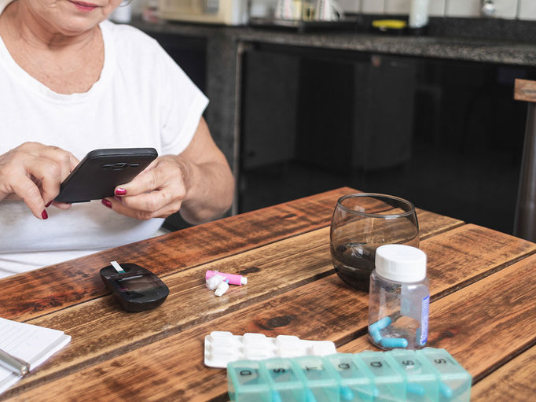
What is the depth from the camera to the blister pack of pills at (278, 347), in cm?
65.6
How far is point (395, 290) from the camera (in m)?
0.681
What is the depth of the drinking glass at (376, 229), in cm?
81.7
